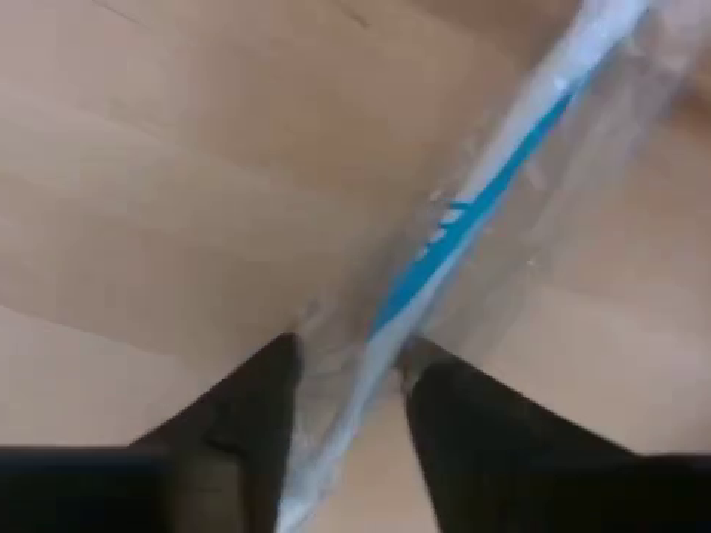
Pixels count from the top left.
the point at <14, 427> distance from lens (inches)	3.8
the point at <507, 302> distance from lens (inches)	3.9
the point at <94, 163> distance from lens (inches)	3.1
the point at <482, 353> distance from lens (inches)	4.0
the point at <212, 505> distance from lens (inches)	1.8
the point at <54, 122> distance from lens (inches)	3.0
